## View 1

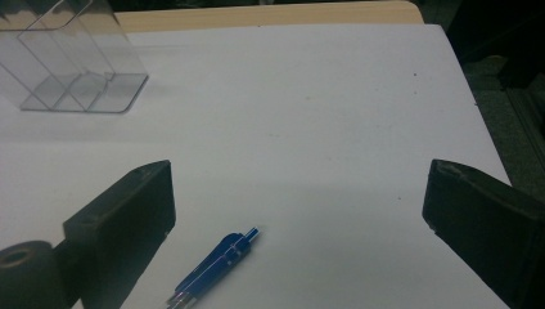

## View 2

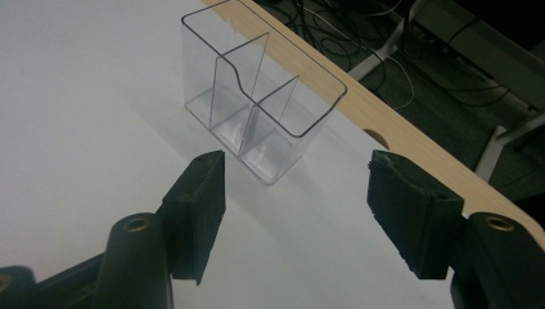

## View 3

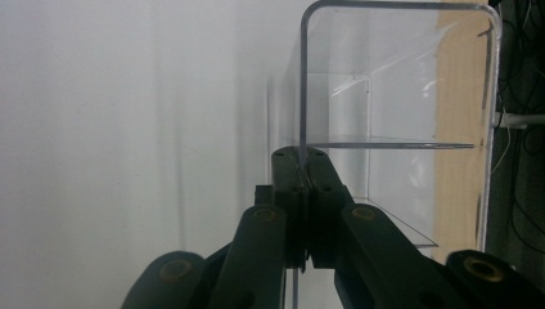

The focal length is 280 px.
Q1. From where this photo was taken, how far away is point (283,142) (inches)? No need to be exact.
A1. 8 in

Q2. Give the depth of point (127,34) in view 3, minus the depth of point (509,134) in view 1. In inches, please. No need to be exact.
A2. -31 in

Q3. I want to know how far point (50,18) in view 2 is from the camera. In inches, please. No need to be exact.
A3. 12 in

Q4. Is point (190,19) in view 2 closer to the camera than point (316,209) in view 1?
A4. No

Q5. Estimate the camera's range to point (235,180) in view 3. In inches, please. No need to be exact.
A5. 7 in

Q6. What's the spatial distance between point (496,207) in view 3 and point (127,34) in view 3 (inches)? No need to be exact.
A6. 65 in

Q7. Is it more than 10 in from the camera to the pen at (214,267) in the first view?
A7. No

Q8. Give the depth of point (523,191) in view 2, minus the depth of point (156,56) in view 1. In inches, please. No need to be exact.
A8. 38 in

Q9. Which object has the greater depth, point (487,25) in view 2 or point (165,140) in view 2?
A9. Point (487,25) in view 2

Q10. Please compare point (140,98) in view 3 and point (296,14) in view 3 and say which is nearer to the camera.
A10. Point (140,98) in view 3

